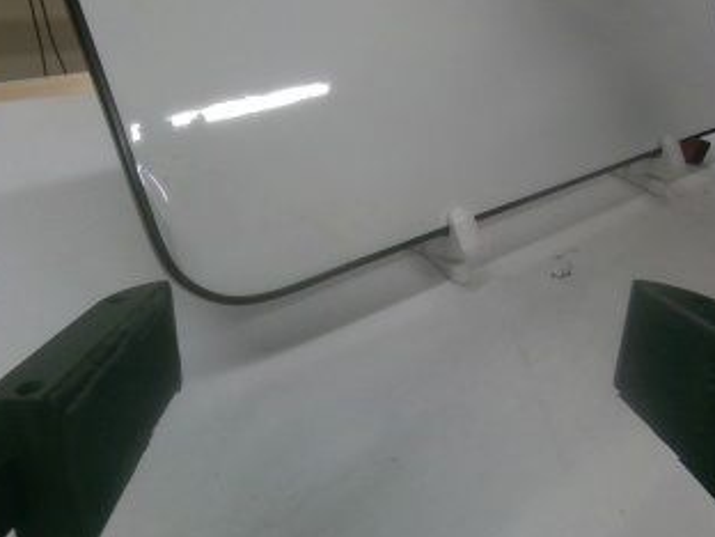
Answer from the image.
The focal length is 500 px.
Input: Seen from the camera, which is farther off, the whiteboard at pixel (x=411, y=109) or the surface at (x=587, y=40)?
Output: The farther one is the surface at (x=587, y=40).
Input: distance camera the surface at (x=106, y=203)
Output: The surface at (x=106, y=203) sits about 25.7 centimeters away.
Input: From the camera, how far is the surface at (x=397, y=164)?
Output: About 21.0 centimeters from the camera.
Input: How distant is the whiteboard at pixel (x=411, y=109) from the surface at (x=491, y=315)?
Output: Best guess: 9.7 centimeters.
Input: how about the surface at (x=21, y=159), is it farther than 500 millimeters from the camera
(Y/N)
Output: N
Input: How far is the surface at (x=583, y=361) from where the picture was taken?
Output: 21.0 centimeters from the camera.
